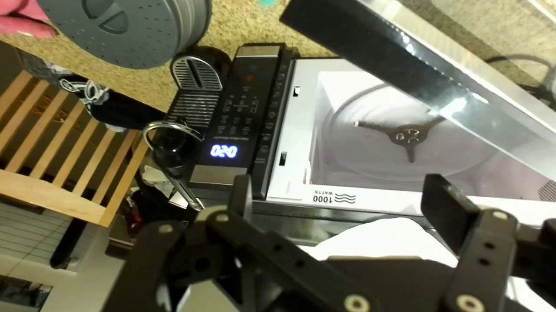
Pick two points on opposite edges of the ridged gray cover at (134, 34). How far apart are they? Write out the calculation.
Physical size ≈ 21.7 cm
Endpoints: (64, 34), (203, 34)
Size in pixels = 203 - 64 = 139 px
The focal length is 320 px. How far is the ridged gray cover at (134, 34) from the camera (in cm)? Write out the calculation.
Depth = focal length · physical size / size in pixels = 320 · 21.7 / 139 = 50.0 cm
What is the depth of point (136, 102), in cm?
101.9
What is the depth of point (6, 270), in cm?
328.0
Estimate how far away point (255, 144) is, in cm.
42.3
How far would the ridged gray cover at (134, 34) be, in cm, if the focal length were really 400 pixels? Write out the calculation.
Depth = focal length · physical size / size in pixels = 400 · 21.7 / 139 = 62.4 cm
